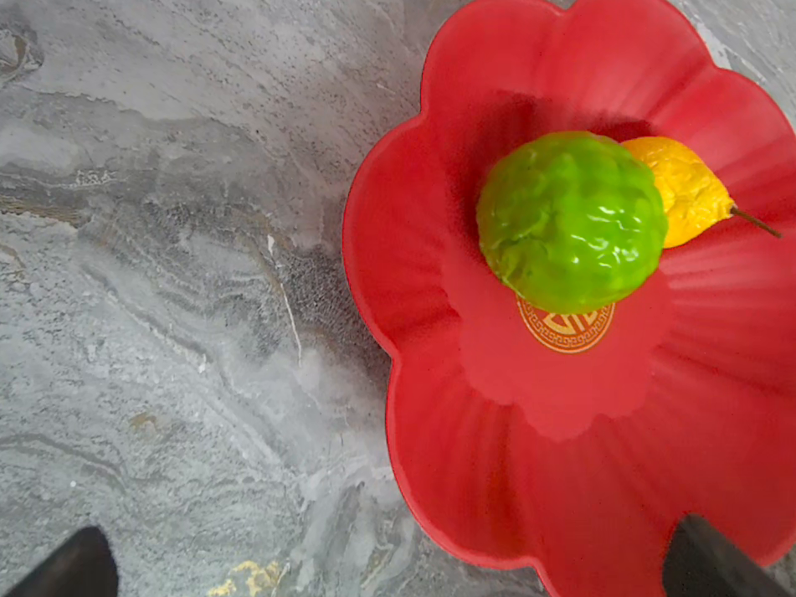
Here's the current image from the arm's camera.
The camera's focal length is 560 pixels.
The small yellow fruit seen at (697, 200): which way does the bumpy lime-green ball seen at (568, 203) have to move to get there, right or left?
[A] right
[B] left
[A]
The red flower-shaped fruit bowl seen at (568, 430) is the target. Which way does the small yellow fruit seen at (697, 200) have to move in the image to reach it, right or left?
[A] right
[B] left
[B]
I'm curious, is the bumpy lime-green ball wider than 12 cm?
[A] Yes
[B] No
[B]
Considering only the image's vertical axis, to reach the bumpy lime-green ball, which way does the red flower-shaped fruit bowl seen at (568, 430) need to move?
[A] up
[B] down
[A]
